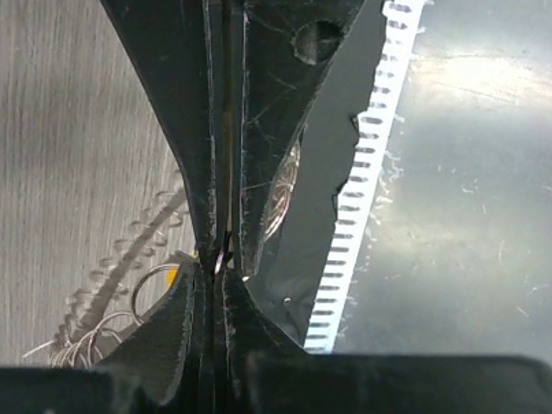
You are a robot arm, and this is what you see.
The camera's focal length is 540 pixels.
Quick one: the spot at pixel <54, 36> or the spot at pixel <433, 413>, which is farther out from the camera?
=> the spot at pixel <54, 36>
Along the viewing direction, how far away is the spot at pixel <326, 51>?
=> about 0.092 m
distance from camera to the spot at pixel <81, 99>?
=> about 0.314 m
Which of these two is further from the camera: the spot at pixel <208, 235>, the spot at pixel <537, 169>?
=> the spot at pixel <537, 169>
